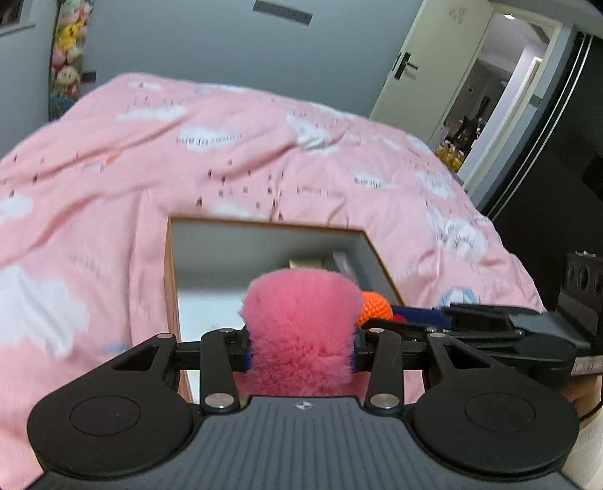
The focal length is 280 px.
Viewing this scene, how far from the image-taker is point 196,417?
5.3 cm

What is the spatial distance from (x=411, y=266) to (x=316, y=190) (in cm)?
30.0

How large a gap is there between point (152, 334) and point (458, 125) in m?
5.144

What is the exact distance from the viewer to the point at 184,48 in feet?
4.723

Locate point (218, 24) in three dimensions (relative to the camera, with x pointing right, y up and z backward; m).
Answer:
(-0.580, 1.558, -1.385)

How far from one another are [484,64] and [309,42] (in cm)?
449.9

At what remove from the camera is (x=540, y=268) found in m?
1.454

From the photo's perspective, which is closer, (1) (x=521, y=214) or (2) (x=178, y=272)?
(2) (x=178, y=272)

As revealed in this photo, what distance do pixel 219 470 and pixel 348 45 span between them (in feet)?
7.703

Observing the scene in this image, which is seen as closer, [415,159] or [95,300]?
[95,300]

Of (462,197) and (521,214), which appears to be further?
(521,214)

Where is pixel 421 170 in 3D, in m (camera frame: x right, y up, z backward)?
(0.508, 0.352, -1.095)

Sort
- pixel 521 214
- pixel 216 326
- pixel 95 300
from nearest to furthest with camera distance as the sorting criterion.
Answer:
pixel 95 300, pixel 216 326, pixel 521 214

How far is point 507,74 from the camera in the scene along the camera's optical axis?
326.0 cm

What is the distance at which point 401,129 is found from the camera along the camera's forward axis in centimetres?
226.9

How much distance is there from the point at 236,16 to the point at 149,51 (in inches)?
25.55

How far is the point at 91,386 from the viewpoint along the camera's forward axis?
0.052 meters

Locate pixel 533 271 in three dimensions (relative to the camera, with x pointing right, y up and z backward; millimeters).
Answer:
(1644, -132, -1510)

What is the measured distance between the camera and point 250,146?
0.658m

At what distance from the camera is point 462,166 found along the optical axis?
10.280 feet

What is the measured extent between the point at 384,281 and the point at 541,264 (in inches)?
73.46

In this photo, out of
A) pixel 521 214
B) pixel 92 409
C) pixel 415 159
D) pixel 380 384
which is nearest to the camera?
pixel 92 409

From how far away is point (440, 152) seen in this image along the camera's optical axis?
12.308ft
